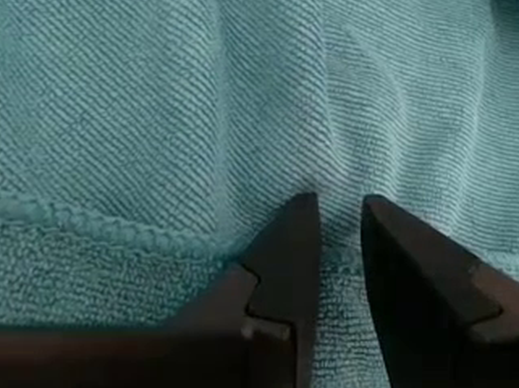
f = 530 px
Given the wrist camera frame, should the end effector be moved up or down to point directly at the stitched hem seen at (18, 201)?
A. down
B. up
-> B
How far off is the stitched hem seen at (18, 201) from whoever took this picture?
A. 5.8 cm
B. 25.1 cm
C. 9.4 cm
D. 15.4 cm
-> C
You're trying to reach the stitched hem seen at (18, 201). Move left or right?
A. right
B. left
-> B
